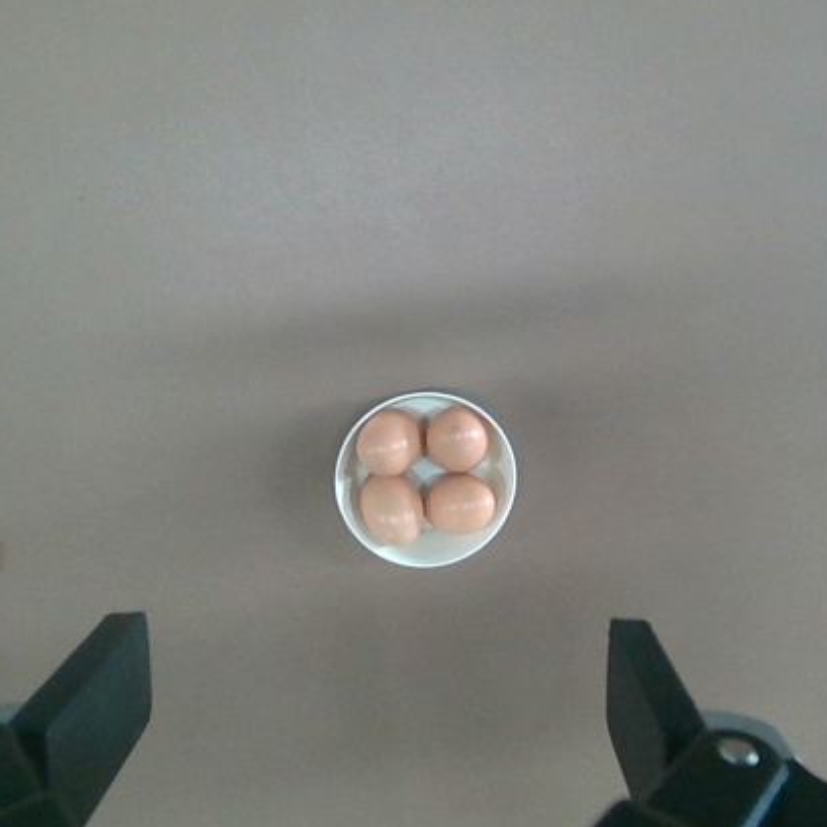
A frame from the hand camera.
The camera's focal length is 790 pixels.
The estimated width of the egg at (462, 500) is 4.5 cm.
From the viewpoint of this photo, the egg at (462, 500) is 51.8 cm away.
